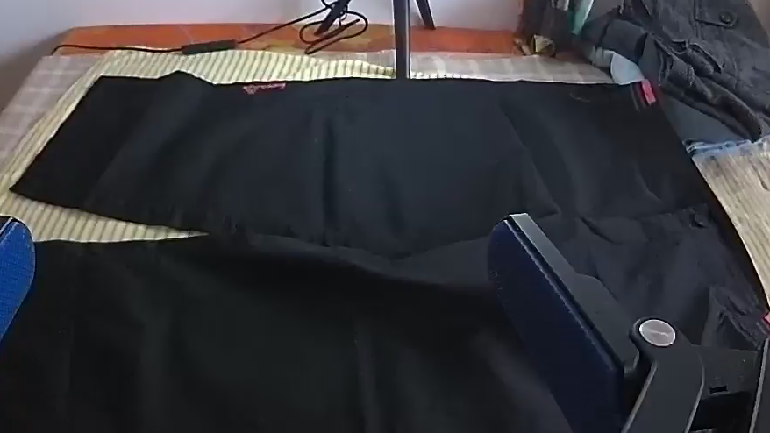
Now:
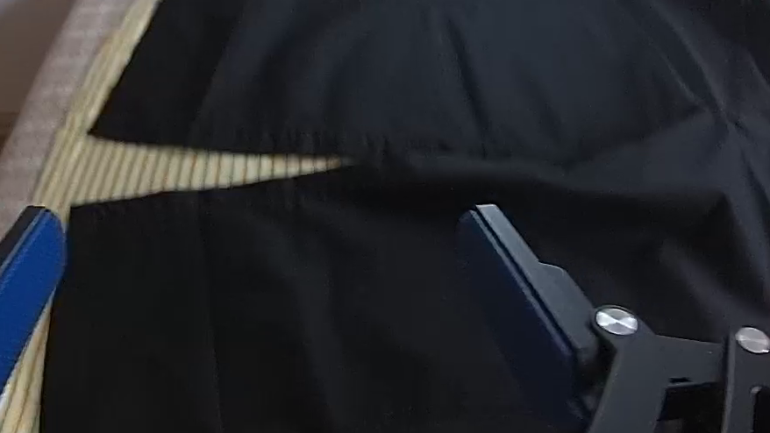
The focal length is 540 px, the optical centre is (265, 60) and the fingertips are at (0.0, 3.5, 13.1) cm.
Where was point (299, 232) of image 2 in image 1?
[155, 285]
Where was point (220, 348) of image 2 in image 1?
[75, 364]
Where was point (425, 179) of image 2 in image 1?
[265, 255]
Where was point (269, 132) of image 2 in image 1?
[150, 205]
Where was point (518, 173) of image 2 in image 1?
[344, 260]
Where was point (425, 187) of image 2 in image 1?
[264, 261]
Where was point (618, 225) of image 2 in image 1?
[435, 313]
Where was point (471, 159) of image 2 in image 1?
[310, 244]
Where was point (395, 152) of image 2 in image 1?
[247, 232]
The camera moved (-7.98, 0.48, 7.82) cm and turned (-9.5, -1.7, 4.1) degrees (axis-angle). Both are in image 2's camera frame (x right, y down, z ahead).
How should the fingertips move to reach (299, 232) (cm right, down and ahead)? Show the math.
Match in image 1: (155, 285)
Lens distortion: too large to triangulate
Depth: about 30.7 cm
Right of the camera: about 2.0 cm
Down from the camera: about 10.2 cm
Offset = (right, down, depth) - fingertips = (2.0, 10.2, 30.7) - (0.0, 3.5, 13.1) = (2.0, 6.7, 17.6) cm
Between the fingers? no
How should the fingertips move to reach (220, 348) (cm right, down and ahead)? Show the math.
Match in image 1: (75, 364)
Lens distortion: too large to triangulate
Depth: about 25.5 cm
Right of the camera: about -2.4 cm
Down from the camera: about 15.2 cm
Offset = (right, down, depth) - fingertips = (-2.4, 15.2, 25.5) - (0.0, 3.5, 13.1) = (-2.4, 11.7, 12.4) cm
Between the fingers? no
